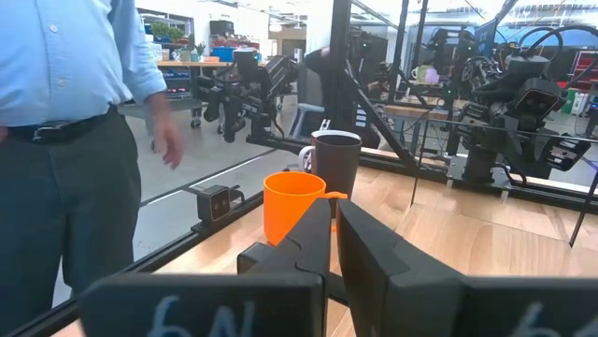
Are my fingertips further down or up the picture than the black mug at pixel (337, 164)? down
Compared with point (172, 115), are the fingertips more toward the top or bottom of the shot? bottom
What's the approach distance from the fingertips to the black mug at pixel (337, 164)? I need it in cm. 37.3 cm
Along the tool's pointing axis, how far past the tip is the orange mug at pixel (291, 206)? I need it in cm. 26.3 cm
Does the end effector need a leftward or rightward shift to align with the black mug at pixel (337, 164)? right
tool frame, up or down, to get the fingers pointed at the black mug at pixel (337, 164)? down
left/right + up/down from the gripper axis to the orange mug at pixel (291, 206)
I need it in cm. 2.1 cm to the left; 13.1 cm down
